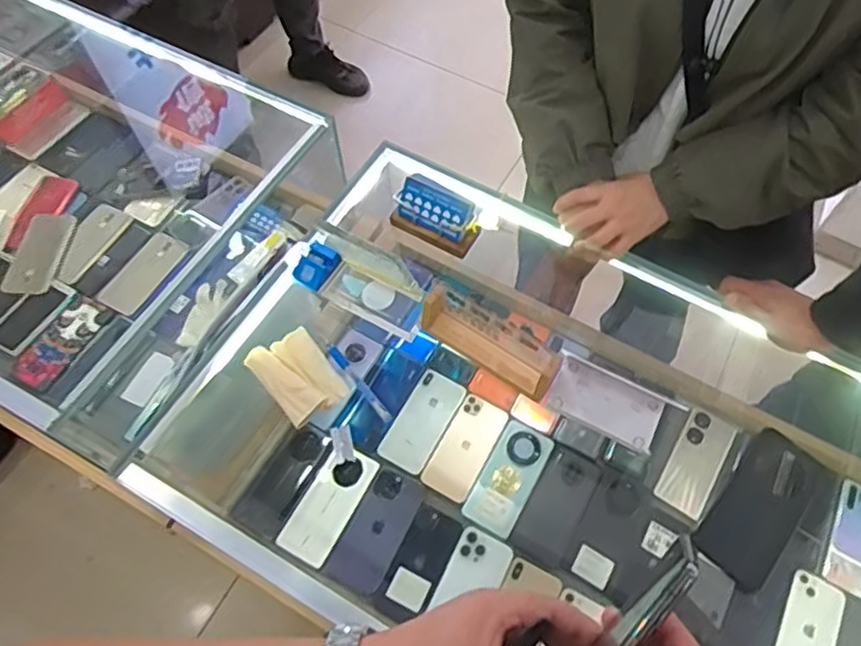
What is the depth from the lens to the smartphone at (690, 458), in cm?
103.0
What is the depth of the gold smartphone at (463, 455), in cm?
102.7
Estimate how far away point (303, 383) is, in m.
0.73
